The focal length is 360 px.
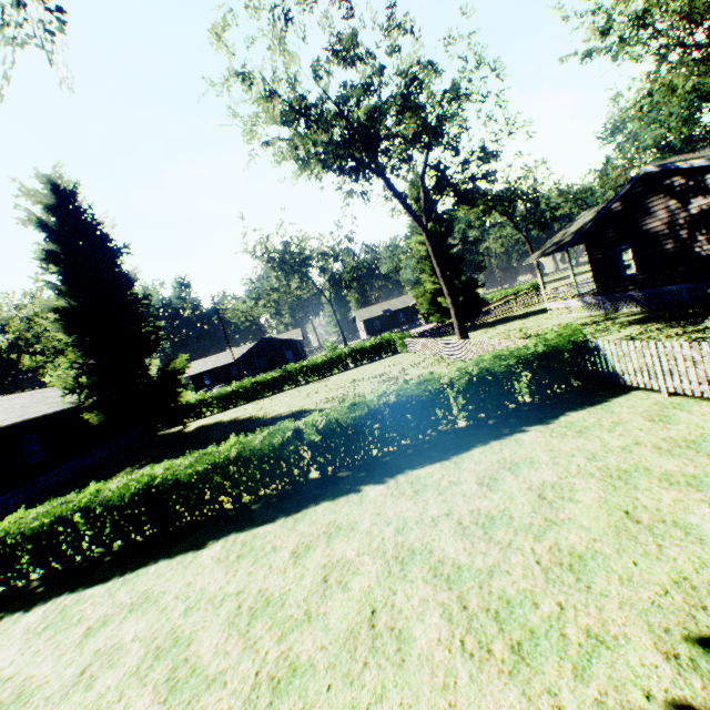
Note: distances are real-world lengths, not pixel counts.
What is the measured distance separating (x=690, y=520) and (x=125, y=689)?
815cm

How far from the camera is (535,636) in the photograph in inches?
155

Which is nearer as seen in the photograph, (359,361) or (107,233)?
(107,233)

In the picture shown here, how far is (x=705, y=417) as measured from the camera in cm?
711

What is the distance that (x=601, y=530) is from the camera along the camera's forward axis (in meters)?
5.11

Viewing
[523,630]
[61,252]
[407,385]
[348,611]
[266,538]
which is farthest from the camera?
[61,252]

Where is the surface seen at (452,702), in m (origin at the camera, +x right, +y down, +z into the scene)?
(0.97, 3.48, 3.56)

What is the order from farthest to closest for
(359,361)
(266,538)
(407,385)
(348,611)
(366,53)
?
(359,361) → (366,53) → (407,385) → (266,538) → (348,611)

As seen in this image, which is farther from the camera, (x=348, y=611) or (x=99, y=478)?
(x=99, y=478)

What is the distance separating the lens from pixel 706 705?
9.68ft

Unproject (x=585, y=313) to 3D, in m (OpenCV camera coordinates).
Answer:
(14.98, -2.71, 23.11)

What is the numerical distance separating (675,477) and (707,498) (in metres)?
0.64

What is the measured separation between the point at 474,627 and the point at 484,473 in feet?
12.3

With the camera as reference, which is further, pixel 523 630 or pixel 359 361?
pixel 359 361

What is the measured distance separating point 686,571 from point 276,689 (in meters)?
5.03

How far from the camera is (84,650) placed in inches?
240

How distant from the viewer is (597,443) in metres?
7.44

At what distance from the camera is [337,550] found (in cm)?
661

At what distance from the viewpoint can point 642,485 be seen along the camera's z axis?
5.76m

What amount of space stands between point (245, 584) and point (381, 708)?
3635 millimetres

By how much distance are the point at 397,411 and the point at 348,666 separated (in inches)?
243

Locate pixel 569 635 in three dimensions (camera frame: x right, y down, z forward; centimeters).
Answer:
(232, 303, 384)

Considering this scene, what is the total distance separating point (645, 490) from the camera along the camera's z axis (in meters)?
5.62
